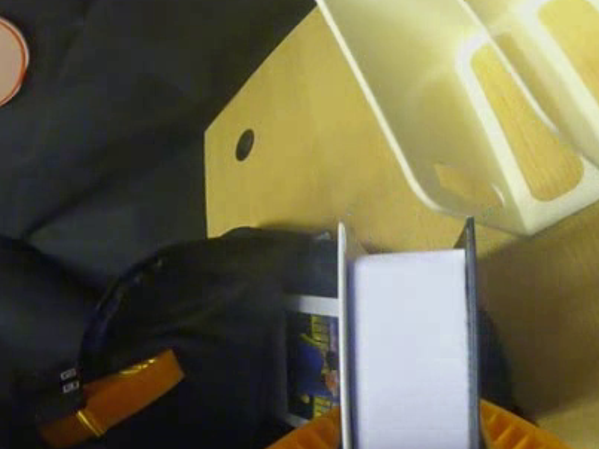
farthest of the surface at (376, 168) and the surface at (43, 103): the surface at (43, 103)
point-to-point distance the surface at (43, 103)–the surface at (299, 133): 18.1 inches
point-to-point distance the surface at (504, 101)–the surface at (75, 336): 34.0 inches
